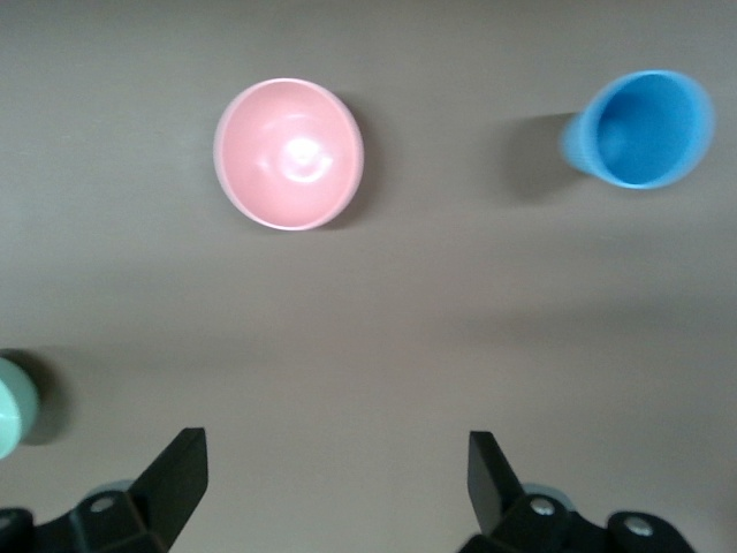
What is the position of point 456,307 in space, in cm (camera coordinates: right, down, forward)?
(7.8, 2.6, 41.0)

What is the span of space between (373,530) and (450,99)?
43.8 centimetres

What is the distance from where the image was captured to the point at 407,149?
38.4 centimetres

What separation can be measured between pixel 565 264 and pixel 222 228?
313 millimetres

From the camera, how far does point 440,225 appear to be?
15.54 inches

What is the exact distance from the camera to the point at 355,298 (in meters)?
0.418

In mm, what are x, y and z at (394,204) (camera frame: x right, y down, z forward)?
(20, -65, 395)

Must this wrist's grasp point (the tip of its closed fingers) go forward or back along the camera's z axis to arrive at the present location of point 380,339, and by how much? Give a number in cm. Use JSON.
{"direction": "forward", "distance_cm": 26.1}

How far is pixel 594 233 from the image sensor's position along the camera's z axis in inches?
15.08

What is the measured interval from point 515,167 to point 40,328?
495 mm

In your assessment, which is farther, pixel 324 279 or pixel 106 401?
pixel 106 401

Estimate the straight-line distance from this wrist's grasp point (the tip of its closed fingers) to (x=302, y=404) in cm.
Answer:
29.9

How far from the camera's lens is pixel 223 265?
42.4cm

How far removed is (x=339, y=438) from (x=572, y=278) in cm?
27.4

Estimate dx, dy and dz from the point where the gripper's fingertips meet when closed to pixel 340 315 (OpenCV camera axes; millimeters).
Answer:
(-19, -25, 259)

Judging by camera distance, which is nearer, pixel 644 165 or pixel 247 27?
pixel 644 165

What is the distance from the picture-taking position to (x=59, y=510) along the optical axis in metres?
0.509

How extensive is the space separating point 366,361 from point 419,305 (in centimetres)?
7.5

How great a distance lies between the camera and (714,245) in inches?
14.78

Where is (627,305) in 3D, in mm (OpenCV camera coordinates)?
(227, 25, 394)

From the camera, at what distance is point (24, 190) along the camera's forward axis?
0.427 meters

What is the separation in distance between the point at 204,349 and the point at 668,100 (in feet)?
1.445

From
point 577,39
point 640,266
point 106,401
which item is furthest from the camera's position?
point 106,401

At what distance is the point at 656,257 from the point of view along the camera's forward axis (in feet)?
1.255

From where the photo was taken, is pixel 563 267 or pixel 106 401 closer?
pixel 563 267

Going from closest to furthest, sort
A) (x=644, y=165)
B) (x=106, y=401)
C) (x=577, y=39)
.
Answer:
(x=644, y=165) < (x=577, y=39) < (x=106, y=401)

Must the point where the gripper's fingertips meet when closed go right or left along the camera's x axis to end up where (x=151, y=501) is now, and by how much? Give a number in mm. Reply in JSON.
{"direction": "left", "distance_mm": 46}
